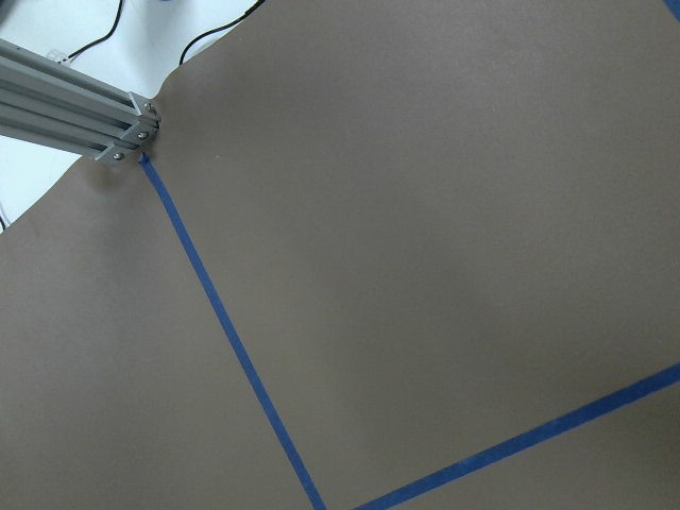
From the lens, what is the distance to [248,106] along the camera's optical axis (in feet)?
1.379

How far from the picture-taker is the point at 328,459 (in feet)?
1.275

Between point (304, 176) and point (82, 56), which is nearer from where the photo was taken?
point (304, 176)

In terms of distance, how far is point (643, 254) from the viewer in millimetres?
315

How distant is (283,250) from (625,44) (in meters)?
0.284

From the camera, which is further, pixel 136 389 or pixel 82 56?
pixel 82 56

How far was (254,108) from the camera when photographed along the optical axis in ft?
1.372

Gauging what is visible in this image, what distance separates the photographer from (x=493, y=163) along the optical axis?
0.349 metres

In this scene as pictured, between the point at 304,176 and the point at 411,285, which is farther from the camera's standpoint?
the point at 304,176

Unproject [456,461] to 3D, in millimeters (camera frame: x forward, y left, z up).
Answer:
(354, -84, -150)

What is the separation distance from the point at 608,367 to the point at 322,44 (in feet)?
1.045

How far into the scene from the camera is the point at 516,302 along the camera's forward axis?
0.341 metres

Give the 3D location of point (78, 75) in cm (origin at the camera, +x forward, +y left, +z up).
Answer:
(37.6, 20.2, 13.7)

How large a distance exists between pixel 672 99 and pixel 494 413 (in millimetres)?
237

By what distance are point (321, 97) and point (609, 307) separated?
262 millimetres

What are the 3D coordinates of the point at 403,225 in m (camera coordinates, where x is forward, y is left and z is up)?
(0.371, -0.048, 0.021)

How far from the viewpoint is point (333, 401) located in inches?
15.29

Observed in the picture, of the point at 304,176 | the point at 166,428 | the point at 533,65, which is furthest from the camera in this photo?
the point at 166,428

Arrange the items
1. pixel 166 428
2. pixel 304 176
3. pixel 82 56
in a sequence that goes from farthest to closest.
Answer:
pixel 82 56
pixel 166 428
pixel 304 176

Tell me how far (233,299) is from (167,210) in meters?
0.105

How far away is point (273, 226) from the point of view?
0.410 metres

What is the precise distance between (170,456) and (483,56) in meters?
0.424

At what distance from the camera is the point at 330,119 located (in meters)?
0.393
